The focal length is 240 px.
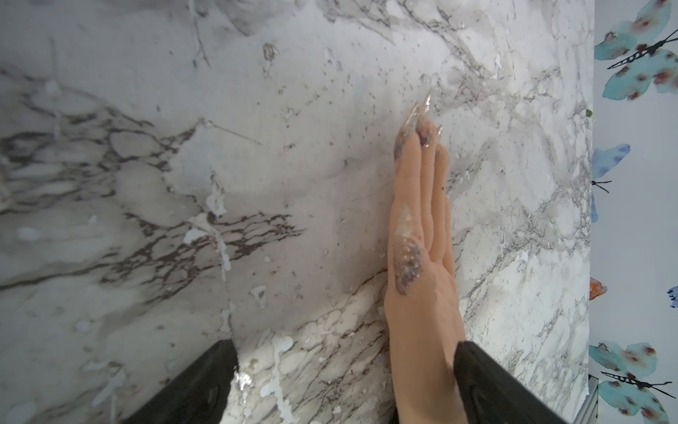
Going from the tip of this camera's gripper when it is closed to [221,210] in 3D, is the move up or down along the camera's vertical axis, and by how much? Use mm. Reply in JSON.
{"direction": "up", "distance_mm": 52}

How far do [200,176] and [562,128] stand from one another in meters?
0.430

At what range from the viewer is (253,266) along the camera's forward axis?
0.329ft

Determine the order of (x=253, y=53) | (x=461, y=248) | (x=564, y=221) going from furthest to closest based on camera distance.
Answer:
1. (x=564, y=221)
2. (x=461, y=248)
3. (x=253, y=53)

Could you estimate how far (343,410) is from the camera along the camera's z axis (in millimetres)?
131

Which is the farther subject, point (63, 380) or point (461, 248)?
point (461, 248)

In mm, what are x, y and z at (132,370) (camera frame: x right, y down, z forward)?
(-70, 49, 80)

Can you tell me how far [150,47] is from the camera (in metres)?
0.079

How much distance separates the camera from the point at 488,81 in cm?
20.3

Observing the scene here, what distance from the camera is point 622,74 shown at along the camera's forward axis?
1.317 feet

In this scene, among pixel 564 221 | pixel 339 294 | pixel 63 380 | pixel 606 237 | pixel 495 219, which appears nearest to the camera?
pixel 63 380

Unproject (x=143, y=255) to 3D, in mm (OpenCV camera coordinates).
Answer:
(-67, 13, 80)

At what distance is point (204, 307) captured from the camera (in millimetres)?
91

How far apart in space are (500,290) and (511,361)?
0.086 meters

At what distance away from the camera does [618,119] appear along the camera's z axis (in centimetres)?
41.2

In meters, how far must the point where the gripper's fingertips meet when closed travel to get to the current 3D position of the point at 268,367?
0.037

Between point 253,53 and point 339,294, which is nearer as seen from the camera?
point 253,53

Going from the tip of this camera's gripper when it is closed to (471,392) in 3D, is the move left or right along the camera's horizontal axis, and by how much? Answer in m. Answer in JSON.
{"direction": "right", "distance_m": 0.044}

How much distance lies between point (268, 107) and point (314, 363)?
115 mm

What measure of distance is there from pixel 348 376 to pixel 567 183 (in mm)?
406

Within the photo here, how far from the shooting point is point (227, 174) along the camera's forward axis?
93 millimetres

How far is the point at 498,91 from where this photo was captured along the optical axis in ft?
0.701

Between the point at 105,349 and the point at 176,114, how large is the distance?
0.247ft

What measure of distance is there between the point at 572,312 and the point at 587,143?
26.7 cm

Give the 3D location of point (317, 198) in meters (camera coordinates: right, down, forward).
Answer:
(-0.012, -0.008, 0.116)

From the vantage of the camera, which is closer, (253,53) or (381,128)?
(253,53)

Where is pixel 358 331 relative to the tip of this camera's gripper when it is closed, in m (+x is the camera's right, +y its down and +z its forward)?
(0.009, 0.011, 0.039)
